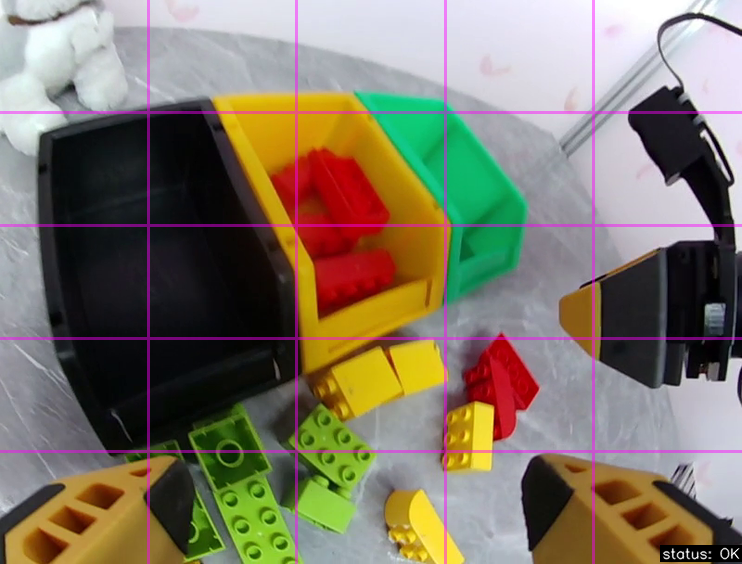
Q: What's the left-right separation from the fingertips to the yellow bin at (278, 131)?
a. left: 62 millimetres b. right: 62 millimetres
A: a
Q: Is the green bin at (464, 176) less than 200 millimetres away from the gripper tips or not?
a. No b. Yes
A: a
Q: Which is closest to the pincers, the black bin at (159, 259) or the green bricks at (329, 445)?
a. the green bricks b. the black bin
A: a
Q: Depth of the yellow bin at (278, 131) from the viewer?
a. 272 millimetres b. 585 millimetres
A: a
